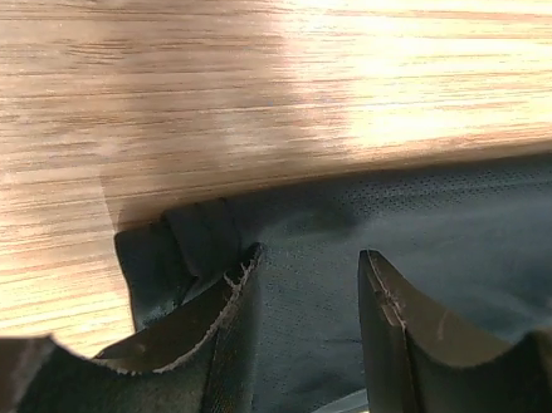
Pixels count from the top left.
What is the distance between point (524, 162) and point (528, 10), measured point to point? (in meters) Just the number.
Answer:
0.062
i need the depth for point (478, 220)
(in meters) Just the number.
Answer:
0.169
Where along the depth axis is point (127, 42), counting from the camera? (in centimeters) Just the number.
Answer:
9.1
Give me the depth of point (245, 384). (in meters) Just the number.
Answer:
0.106
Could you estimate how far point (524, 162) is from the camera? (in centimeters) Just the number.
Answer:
15.8
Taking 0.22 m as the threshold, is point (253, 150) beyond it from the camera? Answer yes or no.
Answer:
No.
